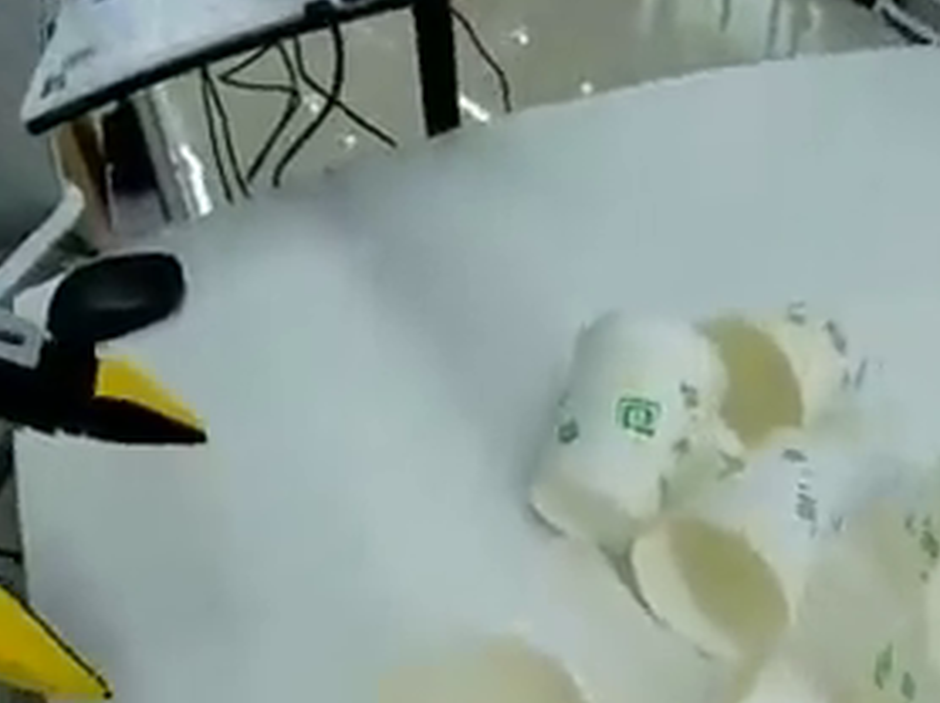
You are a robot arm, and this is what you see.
Any idea how wide the paper cup at (644, 376) is? -> Around 5.6 cm
Which one is closer to the lens, the paper cup at (644, 376) or the computer mouse, in this image? -> The paper cup
What is the maximum extent of the paper cup at (644, 376)? -> Around 9.7 cm
